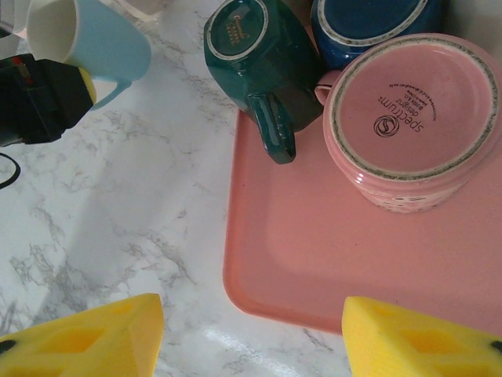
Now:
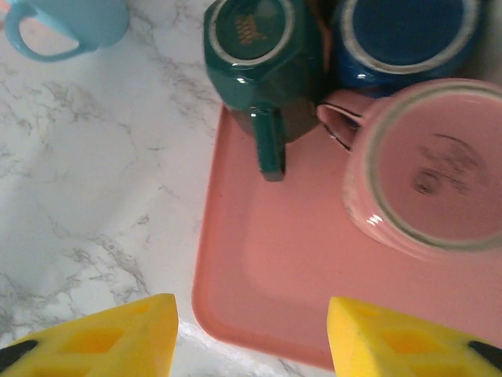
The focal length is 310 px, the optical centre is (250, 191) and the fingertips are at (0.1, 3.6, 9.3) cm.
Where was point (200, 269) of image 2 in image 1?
[228, 250]
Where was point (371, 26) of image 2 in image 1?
[344, 10]
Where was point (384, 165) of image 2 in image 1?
[345, 118]
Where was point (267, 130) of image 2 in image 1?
[266, 113]
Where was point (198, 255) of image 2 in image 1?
[226, 238]
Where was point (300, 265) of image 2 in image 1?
[317, 239]
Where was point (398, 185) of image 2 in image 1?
[361, 134]
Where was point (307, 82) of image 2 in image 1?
[293, 67]
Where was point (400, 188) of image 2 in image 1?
[363, 136]
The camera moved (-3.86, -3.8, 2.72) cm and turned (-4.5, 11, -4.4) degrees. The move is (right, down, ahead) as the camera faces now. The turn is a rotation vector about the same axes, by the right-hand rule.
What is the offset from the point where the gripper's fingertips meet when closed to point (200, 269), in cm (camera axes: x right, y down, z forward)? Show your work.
In image 1: (228, 250)
Lens distortion: small
With the camera's turn undone = (228, 250) rotated by (4.5, -11, 4.4) degrees = (164, 222)
Disparity in y = 222 - 269 = -47 px
Pixels from centre = 222 - 191 = 31 px
Depth = (focal length · move down - pixels from centre · move ahead) / disparity = (310 · (-3.8) - 31 · 2.72) / (-47) = (-1178 - 84.32) / (-47) = -1262.32 / (-47) = 26.9 cm
Right of the camera = (x - centre x) · depth / focal length = (200 - 250) · 26.9 / 310 = -4.3 cm
Down from the camera = (y - centre y) · depth / focal length = (269 - 191) · 26.9 / 310 = 6.8 cm
Offset = (right, down, depth) - fingertips = (-4.3, 6.8, 26.9) - (0.1, 3.6, 9.3) = (-4.4, 3.2, 17.6) cm
Would the fingertips close on that exact spot? no
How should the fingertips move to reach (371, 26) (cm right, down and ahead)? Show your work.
In image 1: (344, 10)
Lens distortion: small
With the camera's turn undone = (344, 10) rotated by (4.5, -11, 4.4) degrees = (299, -10)
Disparity in x = 299 - 371 = -72 px
Pixels from centre = 299 - 250 = 49 px
Depth = (focal length · move right - pixels from centre · move ahead) / disparity = (310 · (-3.86) - 49 · 2.72) / (-72) = (-1196.6 - 133.28) / (-72) = -1329.88 / (-72) = 18.5 cm
Right of the camera ≈ 7.3 cm
Down from the camera ≈ -10.0 cm
Offset = (right, down, depth) - fingertips = (7.3, -10.0, 18.5) - (0.1, 3.6, 9.3) = (7.2, -13.6, 9.2) cm
Would the fingertips close on that exact spot? no
